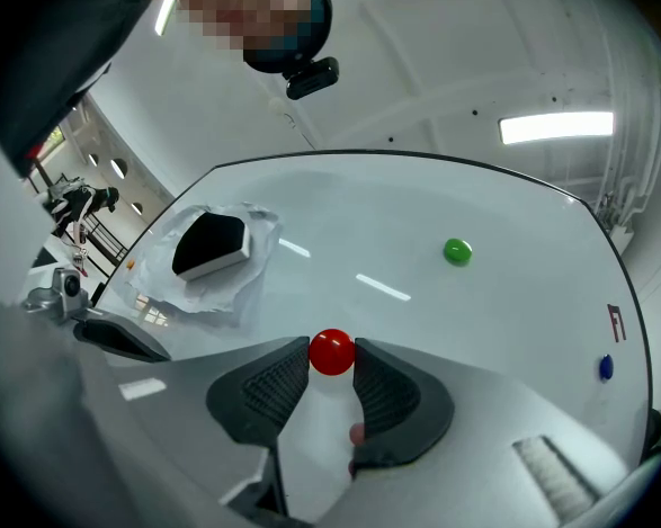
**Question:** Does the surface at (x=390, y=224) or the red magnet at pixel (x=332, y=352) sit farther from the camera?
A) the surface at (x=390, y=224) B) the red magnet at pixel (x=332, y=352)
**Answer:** A)

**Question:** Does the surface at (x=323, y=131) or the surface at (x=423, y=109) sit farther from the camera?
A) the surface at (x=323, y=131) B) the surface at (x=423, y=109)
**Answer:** A)

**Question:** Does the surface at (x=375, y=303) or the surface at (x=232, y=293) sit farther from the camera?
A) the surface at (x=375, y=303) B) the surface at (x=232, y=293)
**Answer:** B)

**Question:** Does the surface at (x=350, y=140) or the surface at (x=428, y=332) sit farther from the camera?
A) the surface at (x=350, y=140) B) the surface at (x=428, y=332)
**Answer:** A)

